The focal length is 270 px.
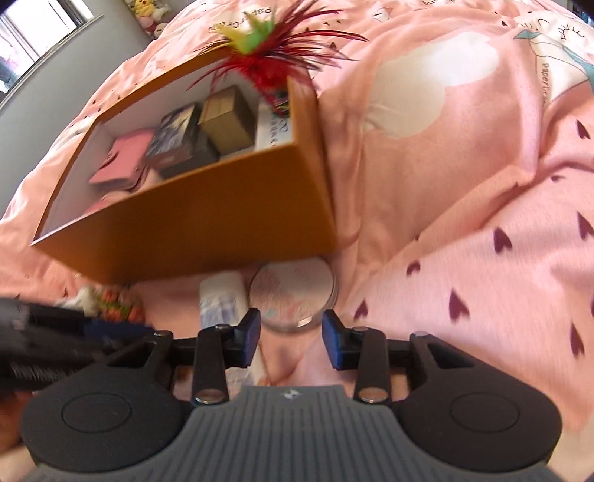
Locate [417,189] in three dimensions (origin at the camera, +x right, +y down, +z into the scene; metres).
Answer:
(0.082, -0.039, 0.167)

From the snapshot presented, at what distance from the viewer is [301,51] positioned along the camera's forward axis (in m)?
0.17

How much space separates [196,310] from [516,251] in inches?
9.58

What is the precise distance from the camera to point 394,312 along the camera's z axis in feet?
0.44

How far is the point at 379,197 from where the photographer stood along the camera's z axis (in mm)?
197

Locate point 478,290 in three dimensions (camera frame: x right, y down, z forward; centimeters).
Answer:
(8.5, 1.9, 10.6)

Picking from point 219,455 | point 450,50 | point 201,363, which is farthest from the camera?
point 450,50

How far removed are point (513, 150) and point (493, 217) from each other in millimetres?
51

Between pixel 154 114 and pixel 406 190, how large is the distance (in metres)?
0.33

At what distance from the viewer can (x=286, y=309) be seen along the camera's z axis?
8.23 inches

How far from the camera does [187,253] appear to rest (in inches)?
8.51

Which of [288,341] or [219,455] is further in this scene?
[288,341]

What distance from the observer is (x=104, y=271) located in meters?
0.25

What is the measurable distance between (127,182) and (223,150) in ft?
0.41

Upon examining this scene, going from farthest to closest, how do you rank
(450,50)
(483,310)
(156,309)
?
(156,309) > (450,50) > (483,310)

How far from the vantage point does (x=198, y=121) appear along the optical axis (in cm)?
30.5

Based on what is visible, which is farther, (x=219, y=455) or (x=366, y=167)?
(x=366, y=167)

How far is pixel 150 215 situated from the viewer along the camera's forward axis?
0.549ft

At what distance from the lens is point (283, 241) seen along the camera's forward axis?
0.673 feet

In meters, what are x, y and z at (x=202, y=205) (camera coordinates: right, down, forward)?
(-0.055, -0.027, 0.161)

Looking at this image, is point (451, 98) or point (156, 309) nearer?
point (451, 98)

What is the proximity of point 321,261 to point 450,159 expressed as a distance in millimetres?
127

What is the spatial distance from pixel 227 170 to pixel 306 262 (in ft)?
0.38
